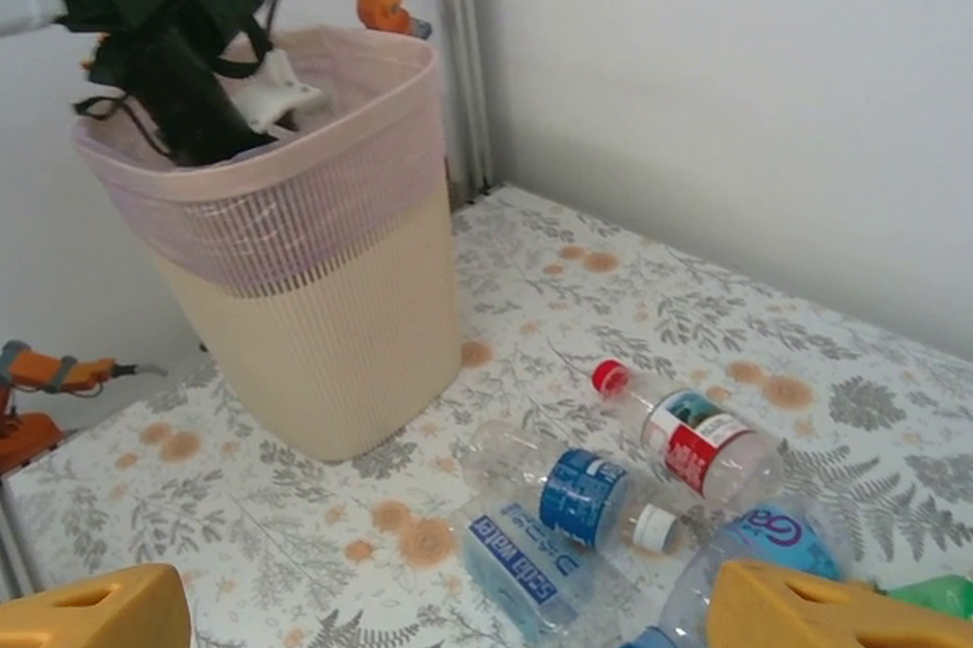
Question: After exchanging the two side halves of this picture, would the right half contain the green bottle located at <955, 596>?
Answer: no

Question: Between saying the green bottle located at <955, 596> is on the photo's right and saying it is on the photo's left, which is accurate, the first or the second?
Answer: the first

